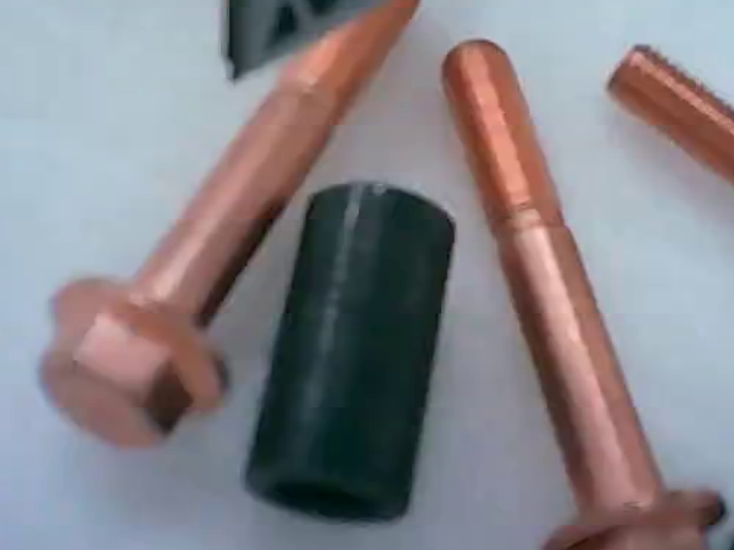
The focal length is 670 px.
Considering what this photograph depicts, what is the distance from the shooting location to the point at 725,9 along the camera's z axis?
153mm

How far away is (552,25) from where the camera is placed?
0.153m

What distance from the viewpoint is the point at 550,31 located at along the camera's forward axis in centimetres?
15.3

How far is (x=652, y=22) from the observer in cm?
15.3

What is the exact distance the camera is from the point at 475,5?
0.504ft

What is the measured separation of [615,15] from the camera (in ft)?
0.503

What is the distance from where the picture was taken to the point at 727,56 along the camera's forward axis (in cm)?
15.2

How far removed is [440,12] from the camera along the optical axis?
0.154m
